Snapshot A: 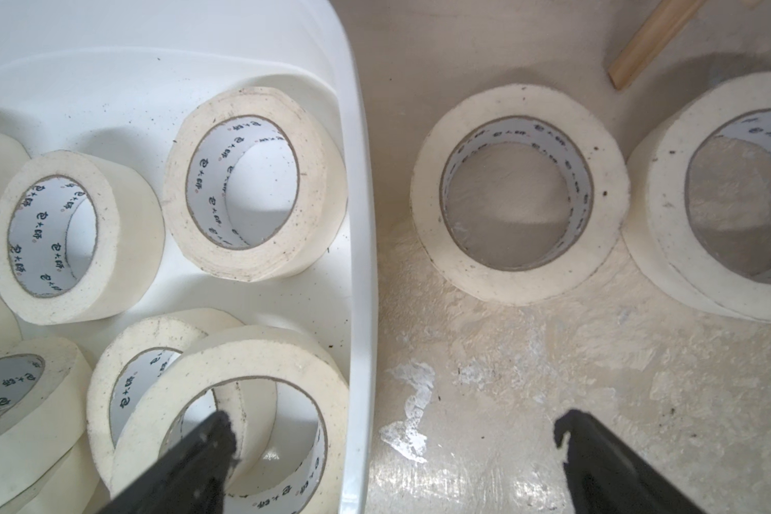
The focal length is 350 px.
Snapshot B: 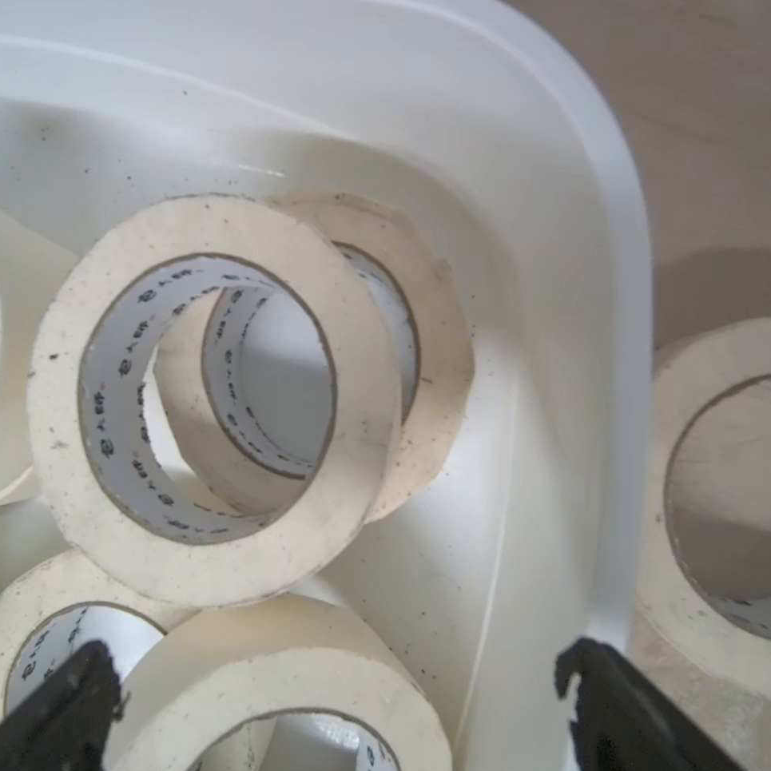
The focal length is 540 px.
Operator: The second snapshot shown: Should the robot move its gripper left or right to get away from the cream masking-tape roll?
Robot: Right
